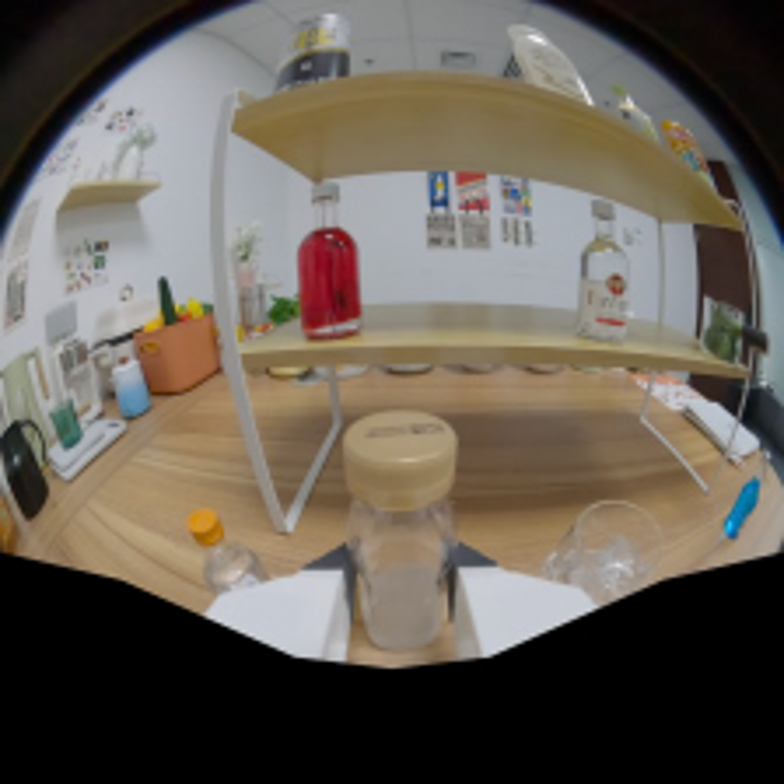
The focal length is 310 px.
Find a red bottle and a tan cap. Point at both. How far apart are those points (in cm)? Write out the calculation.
Red bottle: pixel (330, 306), depth ≈ 17.1 cm
Tan cap: pixel (393, 460), depth ≈ 8.1 cm
Offset across the image ≈ 7.8 cm
Depth offset = 17.1 - 8.1 = 9.0 cm
Distance = sqrt(offset across the image^2 + depth offset^2) = sqrt(7.8^2 + 9.0^2) = 11.9 cm
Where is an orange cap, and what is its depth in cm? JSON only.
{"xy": [204, 526], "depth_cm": 11.6}
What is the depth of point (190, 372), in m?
0.56
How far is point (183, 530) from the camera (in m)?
0.22
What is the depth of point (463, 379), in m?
0.56
